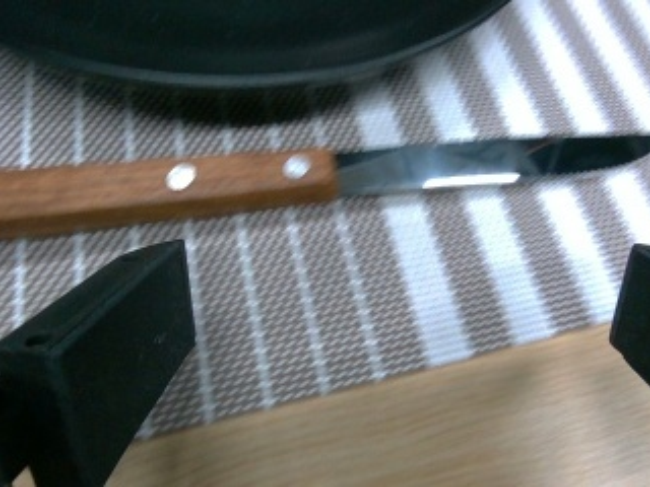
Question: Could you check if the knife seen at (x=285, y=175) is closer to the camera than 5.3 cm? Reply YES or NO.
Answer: NO.

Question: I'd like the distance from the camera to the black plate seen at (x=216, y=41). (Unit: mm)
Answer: About 119 mm.

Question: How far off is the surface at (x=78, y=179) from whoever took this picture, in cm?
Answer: About 11 cm.

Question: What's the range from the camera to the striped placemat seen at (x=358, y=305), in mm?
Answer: About 107 mm.

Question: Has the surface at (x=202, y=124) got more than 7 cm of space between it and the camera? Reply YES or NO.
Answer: YES.

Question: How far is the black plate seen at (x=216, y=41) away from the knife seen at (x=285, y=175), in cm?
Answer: About 4 cm.

